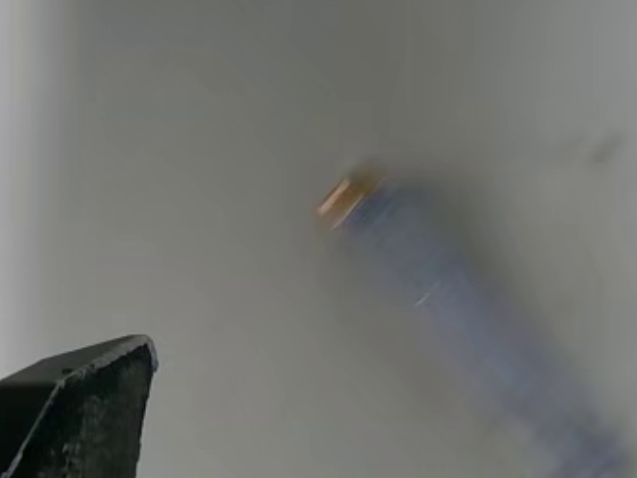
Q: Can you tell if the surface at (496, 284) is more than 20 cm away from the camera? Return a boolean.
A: False
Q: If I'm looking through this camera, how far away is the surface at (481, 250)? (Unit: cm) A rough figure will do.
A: 13 cm
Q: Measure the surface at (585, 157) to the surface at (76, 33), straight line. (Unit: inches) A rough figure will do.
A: 4 in
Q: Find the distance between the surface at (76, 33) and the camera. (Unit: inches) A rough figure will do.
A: 6 in
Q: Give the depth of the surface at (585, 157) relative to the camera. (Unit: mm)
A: 133 mm
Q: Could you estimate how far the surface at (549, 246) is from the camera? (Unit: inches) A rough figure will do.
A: 5 in
